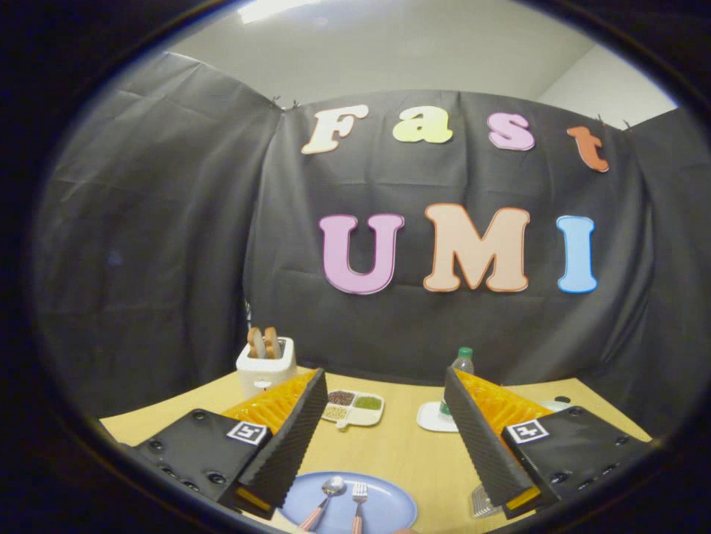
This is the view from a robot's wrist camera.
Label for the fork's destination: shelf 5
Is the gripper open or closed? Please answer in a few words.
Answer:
The gripper is open.
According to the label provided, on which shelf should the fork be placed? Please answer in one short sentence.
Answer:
The fork should be placed on shelf 5.
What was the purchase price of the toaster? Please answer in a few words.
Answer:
Cannot tell from the photo.
Tell me how far into the scene the white divided dish at (353, 406) sits, measured from the camera. Measure in cm. Format: JSON
Answer:
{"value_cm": 50.5}
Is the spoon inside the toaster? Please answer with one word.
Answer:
No
